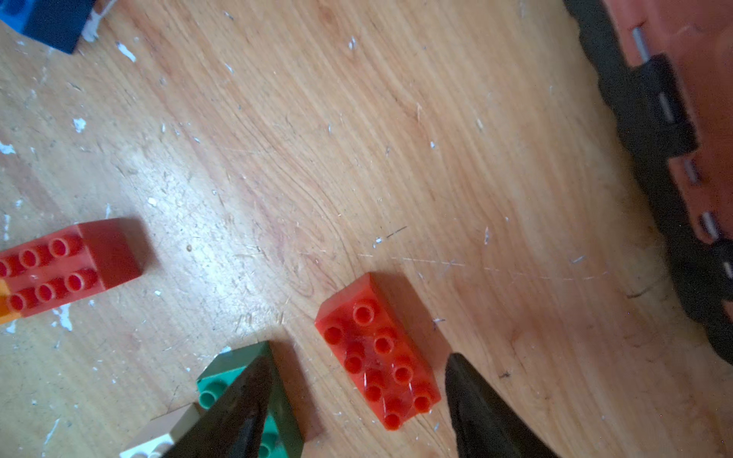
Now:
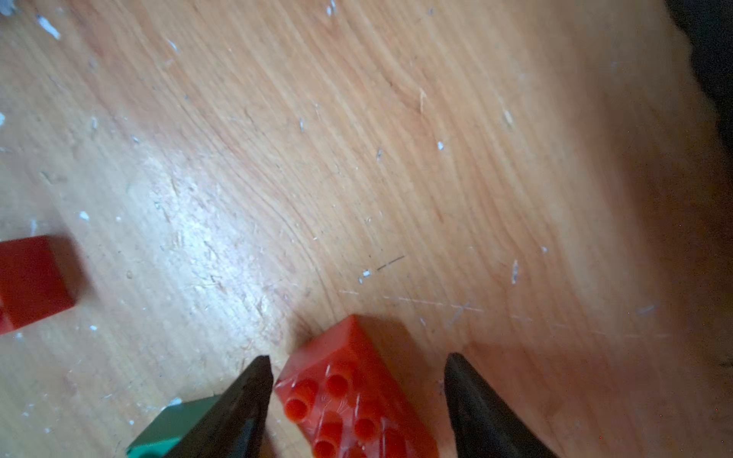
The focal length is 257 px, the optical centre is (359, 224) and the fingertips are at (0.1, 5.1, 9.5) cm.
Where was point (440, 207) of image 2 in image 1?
[432, 189]
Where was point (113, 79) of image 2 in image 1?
[179, 93]
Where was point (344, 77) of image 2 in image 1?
[361, 94]
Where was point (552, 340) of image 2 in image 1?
[514, 284]
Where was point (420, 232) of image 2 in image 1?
[418, 208]
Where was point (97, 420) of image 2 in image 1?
[159, 369]
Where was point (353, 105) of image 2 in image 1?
[368, 115]
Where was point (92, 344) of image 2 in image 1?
[156, 306]
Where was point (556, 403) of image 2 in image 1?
[517, 332]
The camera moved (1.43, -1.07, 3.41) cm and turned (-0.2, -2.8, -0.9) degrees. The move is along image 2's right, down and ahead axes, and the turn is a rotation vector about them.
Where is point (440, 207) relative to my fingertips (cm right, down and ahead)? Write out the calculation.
Match in image 1: (432, 189)
Lens distortion: small, but non-square pixels can throw off triangulation
Estimated depth ≈ 9.9 cm
Right of the camera = (x − centre x) × depth ÷ focal length = (440 − 359) × 9.9 ÷ 257 = 3.1 cm
Down from the camera = (y − centre y) × depth ÷ focal length = (207 − 224) × 9.9 ÷ 257 = -0.7 cm
From the fingertips = (right, down, depth) − fingertips = (3.1, -0.7, 9.9) − (0.1, 5.1, 9.5) = (3.0, -5.8, 0.4) cm
Would the fingertips close on that exact spot? no
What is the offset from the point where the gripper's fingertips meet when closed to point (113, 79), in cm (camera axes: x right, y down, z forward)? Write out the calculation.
Match in image 1: (179, 93)
Lens distortion: small
Without the rotation = (179, 93) rotated by (0.2, 2.8, 0.9) degrees = (199, 93)
Shift in x = 199 − 113 = 86 px
Pixels from centre = 199 − 359 = -160 px
Depth = (focal length × move right − pixels from centre × move ahead) ÷ shift = (257 × 1.43 − (-160) × 3.41) ÷ 86 = (367.51 − (-545.6)) ÷ 86 = 913.11 ÷ 86 = 10.6 cm
Right of the camera ≈ -10.2 cm
Down from the camera ≈ -5.6 cm
From the fingertips = (right, down, depth) − fingertips = (-10.2, -5.6, 10.6) − (0.1, 5.1, 9.5) = (-10.3, -10.7, 1.1) cm
Would the fingertips close on that exact spot? no
